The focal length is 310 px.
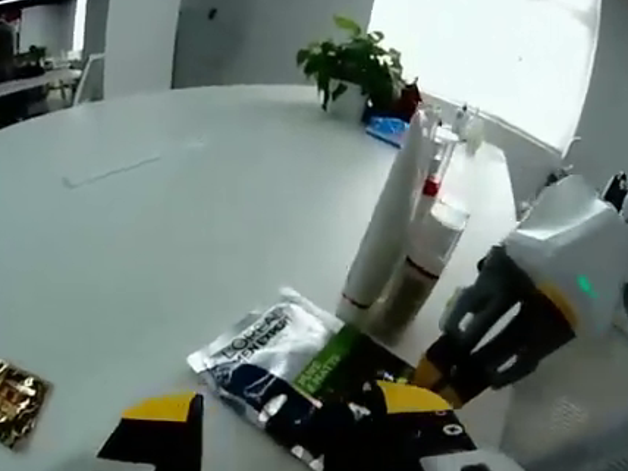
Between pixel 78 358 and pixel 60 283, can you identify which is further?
pixel 60 283

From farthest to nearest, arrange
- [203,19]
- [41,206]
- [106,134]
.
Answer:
1. [203,19]
2. [106,134]
3. [41,206]

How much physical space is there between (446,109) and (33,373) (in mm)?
2507

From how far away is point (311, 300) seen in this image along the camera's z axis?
0.279 metres

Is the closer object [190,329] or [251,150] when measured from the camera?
[190,329]

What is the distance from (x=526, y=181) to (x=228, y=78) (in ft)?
9.553

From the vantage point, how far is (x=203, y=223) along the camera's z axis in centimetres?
33.9

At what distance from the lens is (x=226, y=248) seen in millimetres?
313

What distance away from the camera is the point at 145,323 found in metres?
0.212

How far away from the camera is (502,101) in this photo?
1868 mm

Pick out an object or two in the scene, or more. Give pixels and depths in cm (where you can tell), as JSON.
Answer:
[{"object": "white table", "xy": [74, 245], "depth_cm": 25.6}, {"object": "potted plant", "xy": [358, 62], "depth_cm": 86.9}, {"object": "small gold sachet", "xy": [11, 402]}, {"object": "clear red-banded bottle", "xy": [426, 261]}, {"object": "tall white tube", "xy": [383, 223], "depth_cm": 19.9}]

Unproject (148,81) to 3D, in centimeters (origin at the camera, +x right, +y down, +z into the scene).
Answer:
(-147.3, -143.9, 230.6)

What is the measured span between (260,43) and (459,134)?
83.88 inches

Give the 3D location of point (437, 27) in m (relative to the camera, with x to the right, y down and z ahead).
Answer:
(0.988, -1.584, 1.849)

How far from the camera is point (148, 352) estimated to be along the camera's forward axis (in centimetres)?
19.2

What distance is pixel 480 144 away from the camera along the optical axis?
4.413 ft

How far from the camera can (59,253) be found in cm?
24.1

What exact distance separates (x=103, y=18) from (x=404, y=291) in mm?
2918
